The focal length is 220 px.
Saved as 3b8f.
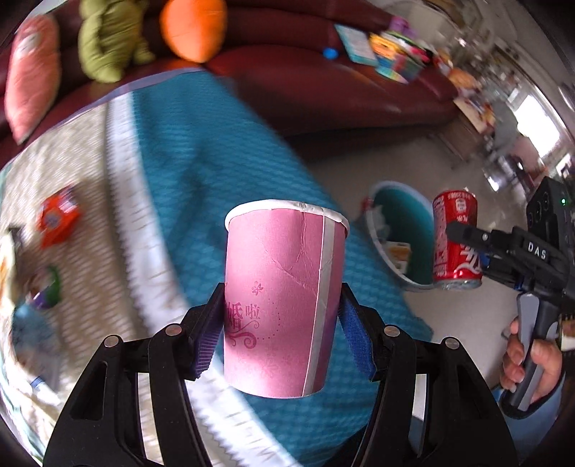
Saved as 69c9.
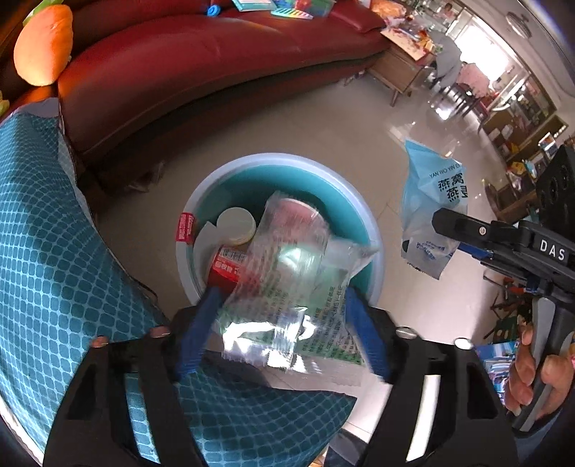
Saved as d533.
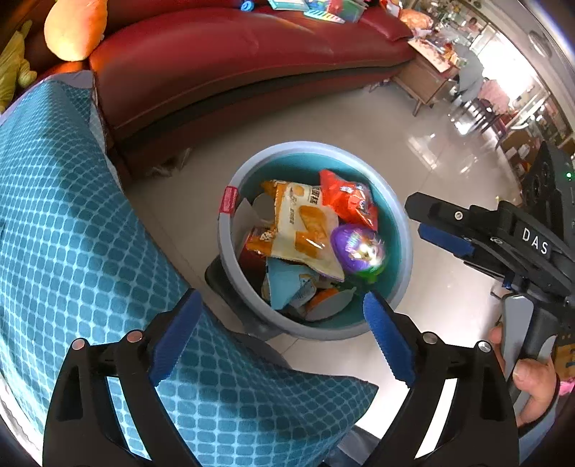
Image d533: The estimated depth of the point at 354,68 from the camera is 75 cm.
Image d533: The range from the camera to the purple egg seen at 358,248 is 22 cm.
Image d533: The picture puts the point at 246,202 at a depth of 24 cm.
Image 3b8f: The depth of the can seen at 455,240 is 14 cm.
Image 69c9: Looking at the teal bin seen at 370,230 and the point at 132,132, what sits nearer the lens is the teal bin seen at 370,230.
